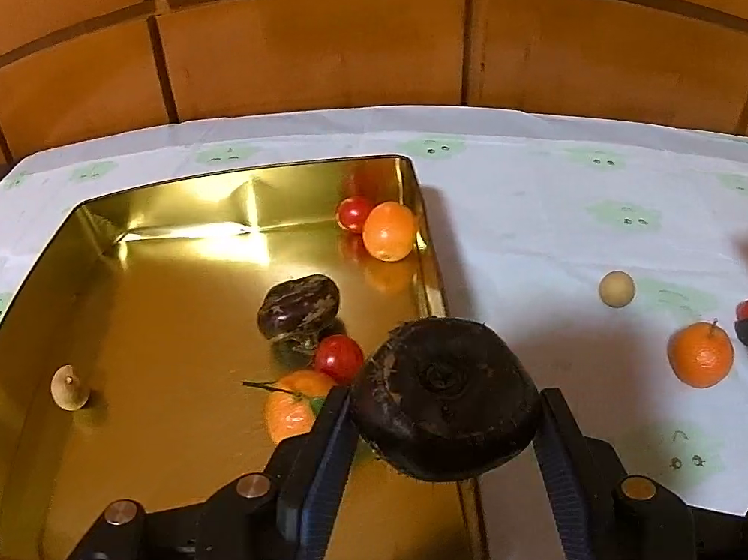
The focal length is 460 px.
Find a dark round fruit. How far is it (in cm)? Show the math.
Location: (445, 401)
Endpoints: (383, 458), (506, 345)
Size in pixels = √((506 − 383)² + (458 − 345)²) = 167 px
Real size ≈ 4.1 cm
Depth = focal length × real size ÷ size in pixels = 460 × 4.1 ÷ 167 = 11.3 cm
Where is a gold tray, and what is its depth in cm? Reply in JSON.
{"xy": [148, 285], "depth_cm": 28.4}
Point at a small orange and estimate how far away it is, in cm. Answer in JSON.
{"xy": [699, 350], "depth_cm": 23.3}
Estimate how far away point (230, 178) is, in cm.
30.2
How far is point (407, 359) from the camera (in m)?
0.110
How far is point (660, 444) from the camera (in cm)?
21.9
